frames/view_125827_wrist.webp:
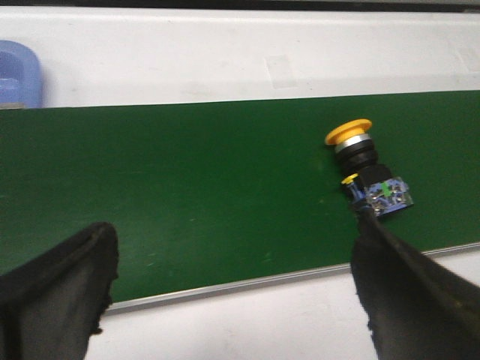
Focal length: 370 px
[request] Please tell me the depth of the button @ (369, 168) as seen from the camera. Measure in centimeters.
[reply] 29.2 centimeters
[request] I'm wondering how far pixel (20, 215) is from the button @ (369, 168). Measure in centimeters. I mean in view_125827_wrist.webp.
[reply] 25.6 centimeters
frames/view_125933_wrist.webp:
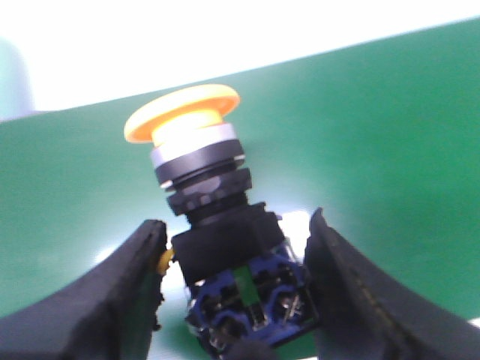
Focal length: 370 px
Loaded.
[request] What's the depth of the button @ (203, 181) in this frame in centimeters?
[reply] 10.6 centimeters
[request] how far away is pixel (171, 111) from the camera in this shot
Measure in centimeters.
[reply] 10.5 centimeters
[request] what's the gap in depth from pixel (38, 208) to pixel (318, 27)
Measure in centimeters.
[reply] 8.3 centimeters
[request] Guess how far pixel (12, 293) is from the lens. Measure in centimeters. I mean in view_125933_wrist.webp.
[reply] 19.2 centimeters
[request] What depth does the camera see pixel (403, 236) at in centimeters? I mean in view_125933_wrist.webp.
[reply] 18.8 centimeters
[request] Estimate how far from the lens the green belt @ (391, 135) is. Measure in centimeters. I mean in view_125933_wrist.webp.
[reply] 19.9 centimeters
